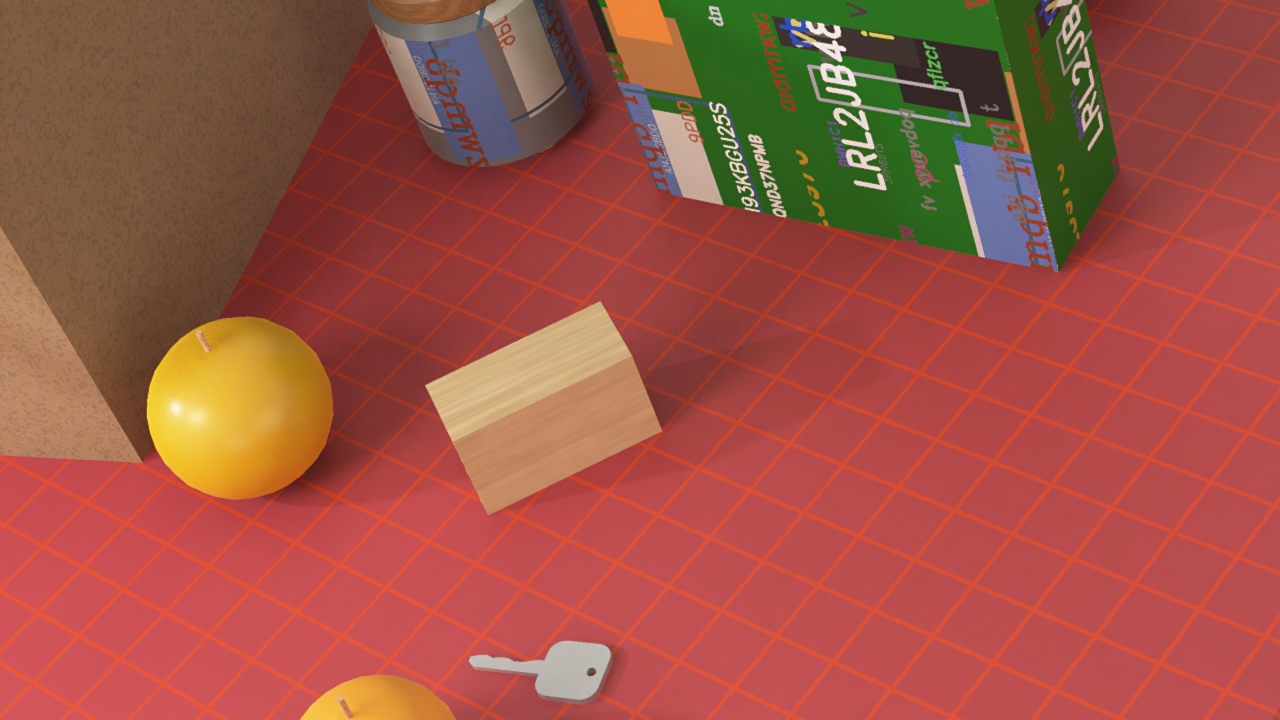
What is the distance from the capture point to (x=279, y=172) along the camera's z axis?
1.266 metres

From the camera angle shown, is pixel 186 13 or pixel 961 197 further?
pixel 186 13

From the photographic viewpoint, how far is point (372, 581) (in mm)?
1085

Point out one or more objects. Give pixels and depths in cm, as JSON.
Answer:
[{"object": "block", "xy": [545, 407], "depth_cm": 106.8}]

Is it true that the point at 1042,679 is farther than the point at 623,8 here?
No

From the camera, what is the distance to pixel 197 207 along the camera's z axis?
1203mm

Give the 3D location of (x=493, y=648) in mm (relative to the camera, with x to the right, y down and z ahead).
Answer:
(-55, 109, 1044)

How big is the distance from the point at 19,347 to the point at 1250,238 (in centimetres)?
49.8

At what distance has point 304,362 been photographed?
1.108 m

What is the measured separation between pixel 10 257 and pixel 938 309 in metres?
0.368

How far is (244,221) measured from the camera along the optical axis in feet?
4.064

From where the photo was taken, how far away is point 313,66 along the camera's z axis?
129.1 cm

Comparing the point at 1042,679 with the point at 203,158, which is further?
the point at 203,158

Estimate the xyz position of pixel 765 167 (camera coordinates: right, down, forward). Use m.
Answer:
(0.052, -0.080, 1.145)

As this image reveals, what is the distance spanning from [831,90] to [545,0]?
169 millimetres

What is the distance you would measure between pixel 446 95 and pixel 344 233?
8.2 centimetres

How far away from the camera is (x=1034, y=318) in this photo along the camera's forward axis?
108.5cm

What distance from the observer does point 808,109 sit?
1.102m
